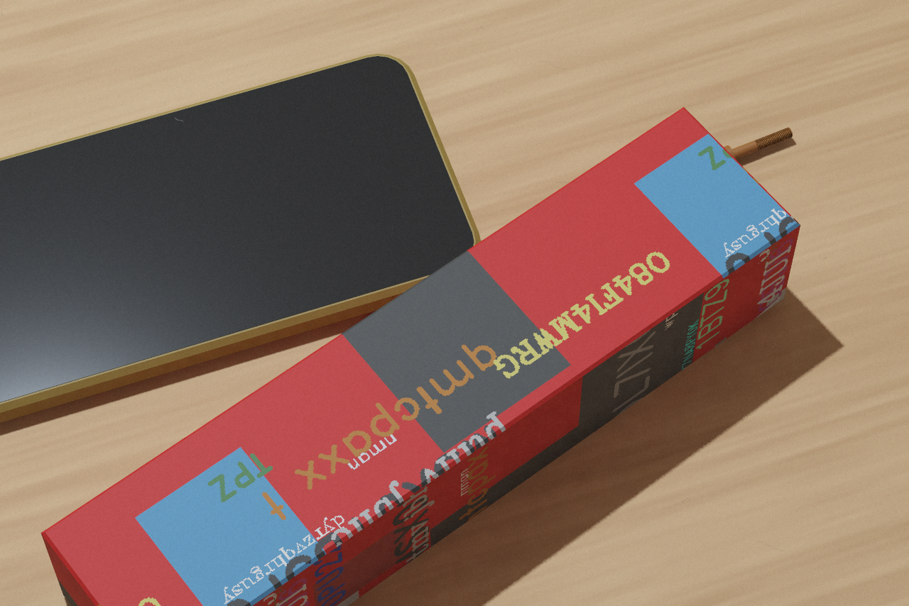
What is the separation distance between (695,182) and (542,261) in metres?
0.045

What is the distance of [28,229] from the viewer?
2.115 feet

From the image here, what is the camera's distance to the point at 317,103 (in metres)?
0.664

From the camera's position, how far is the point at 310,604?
0.583m

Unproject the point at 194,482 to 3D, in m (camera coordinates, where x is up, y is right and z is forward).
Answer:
(-0.042, -0.061, 0.575)

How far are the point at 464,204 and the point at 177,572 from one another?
14.0cm

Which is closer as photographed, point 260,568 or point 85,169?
point 260,568

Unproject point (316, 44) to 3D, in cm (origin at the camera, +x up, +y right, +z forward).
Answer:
(7.2, -3.9, 68.4)

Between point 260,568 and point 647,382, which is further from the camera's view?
point 647,382

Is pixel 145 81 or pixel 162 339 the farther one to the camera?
pixel 145 81

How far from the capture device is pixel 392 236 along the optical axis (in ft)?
2.110

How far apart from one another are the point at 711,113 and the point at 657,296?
91mm

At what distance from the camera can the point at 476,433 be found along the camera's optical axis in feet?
1.905

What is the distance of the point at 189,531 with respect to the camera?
0.568 metres

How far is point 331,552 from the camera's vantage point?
568mm

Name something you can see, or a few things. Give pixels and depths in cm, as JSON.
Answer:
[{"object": "box", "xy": [444, 391], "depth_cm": 58.6}]

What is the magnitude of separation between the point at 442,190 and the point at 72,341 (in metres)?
0.105

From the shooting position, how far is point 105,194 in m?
0.650
